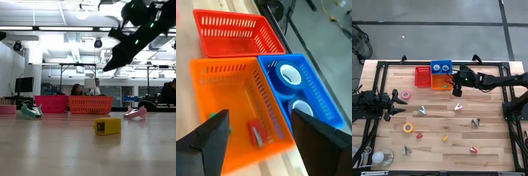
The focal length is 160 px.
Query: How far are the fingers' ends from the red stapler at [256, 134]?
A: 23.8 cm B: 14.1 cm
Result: B: 14.1 cm
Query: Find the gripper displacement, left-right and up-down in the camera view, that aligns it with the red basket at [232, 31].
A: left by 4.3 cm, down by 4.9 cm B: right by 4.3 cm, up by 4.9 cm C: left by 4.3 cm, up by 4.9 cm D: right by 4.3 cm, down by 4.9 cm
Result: C: left by 4.3 cm, up by 4.9 cm
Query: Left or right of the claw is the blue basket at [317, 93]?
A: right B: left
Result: A: right
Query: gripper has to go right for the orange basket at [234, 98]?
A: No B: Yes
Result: A: No
